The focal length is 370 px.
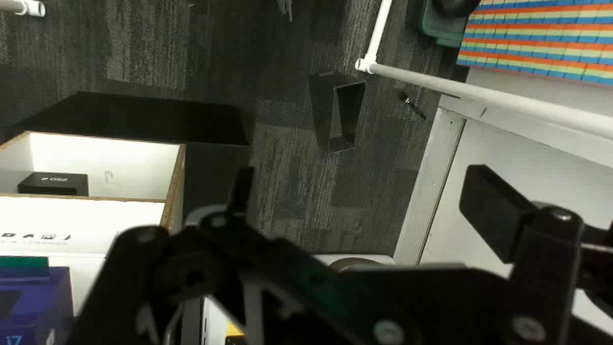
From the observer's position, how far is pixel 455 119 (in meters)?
1.784

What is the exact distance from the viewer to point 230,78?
1.491 m

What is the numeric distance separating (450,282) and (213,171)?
0.942 metres

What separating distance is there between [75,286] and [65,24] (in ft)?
3.897

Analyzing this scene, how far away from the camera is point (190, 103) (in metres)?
1.449

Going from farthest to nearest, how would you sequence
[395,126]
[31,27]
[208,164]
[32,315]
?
[395,126], [31,27], [208,164], [32,315]

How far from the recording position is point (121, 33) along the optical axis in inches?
53.42

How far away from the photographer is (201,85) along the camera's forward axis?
147.6 cm

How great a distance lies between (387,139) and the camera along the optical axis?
1.747 meters

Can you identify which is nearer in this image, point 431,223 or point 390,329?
point 390,329

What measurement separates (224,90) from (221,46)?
0.546 ft

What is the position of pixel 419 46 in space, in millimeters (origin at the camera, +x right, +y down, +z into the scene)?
(491, -548, 1635)

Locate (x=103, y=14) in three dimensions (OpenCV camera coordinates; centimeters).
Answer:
(-72.6, -56.6, 132.7)

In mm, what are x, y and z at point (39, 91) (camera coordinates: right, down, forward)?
(-988, -300, 1370)

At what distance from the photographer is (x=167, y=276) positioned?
9.6 centimetres

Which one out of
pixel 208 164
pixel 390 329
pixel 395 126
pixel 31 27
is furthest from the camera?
pixel 395 126

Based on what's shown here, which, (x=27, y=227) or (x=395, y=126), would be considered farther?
(x=395, y=126)

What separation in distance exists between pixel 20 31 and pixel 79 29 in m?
0.195

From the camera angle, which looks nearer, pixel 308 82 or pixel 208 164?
pixel 208 164

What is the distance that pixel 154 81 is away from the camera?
1433 millimetres

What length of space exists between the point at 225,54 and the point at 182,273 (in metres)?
1.472

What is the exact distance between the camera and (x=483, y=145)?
5.401ft

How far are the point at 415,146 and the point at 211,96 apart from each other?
0.969 meters
